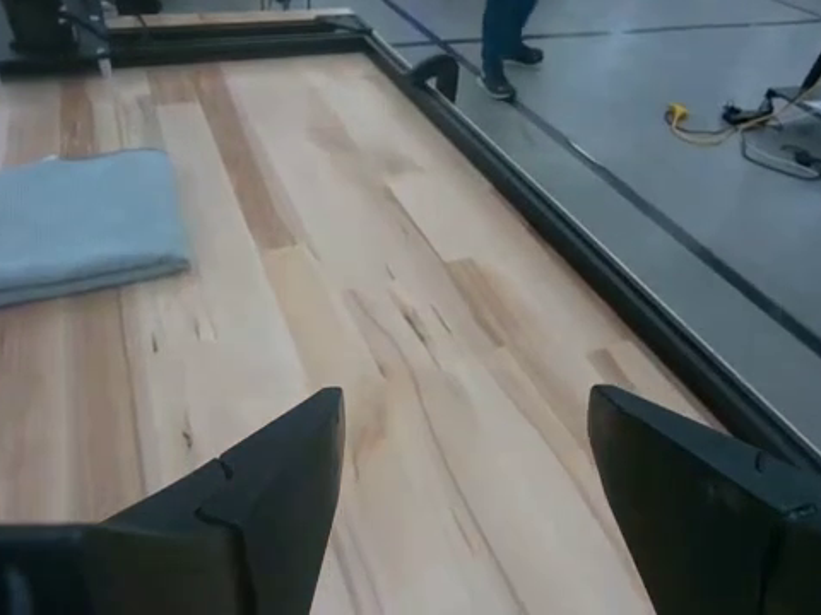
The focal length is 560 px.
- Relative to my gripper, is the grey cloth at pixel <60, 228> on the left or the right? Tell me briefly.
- Left, I think.
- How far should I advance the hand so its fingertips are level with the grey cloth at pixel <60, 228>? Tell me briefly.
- 29 cm more.
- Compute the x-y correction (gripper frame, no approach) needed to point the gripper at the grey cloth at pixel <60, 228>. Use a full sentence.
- The gripper should go 26 cm to the left and 3 cm down.
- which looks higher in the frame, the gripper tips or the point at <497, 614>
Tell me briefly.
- The gripper tips are higher in the frame.
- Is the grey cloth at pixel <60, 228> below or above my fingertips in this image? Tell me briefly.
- The grey cloth at pixel <60, 228> appears above the fingertips in the image.
